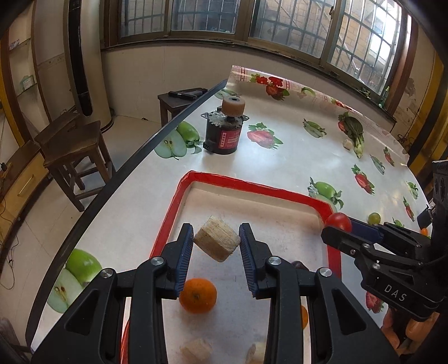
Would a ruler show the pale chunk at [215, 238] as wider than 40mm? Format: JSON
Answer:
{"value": false}
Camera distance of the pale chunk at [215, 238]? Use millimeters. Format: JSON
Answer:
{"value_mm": 105}
